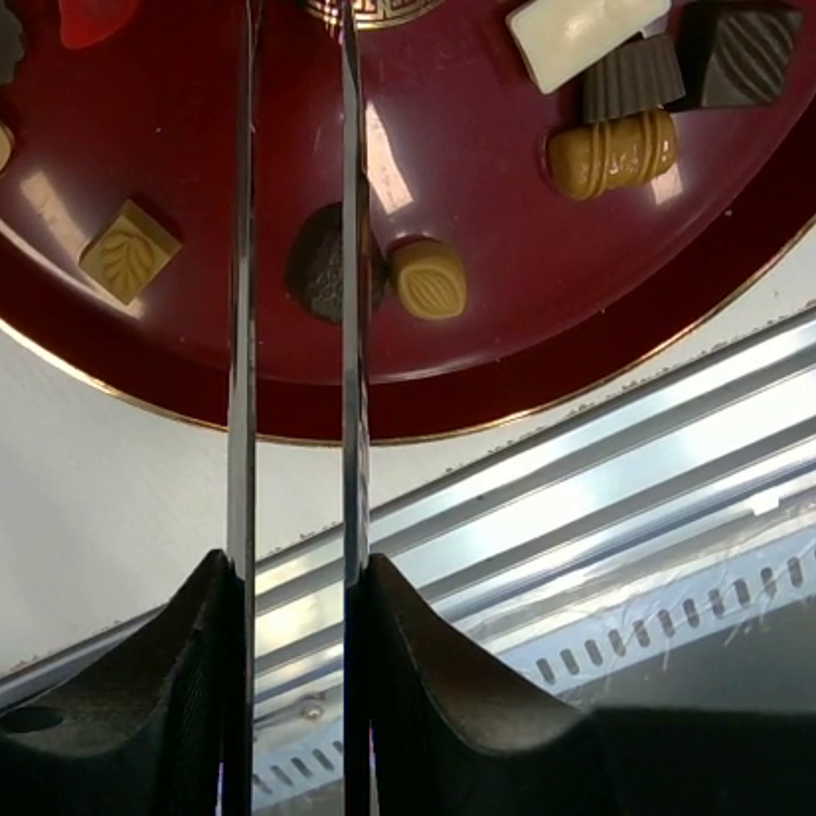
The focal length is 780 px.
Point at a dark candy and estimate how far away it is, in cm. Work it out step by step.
Pixel: (735, 48)
Endpoints: (680, 53), (790, 57)
Span in the image = sqrt((790 - 680)^2 + (57 - 53)^2) = 110 px
Physical span ≈ 2.7 cm
Distance = focal length * physical span / span in the image = 780 * 2.7 / 110 = 19.1 cm
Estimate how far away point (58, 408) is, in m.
0.263
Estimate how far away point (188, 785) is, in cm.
8.1
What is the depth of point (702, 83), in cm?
20.4
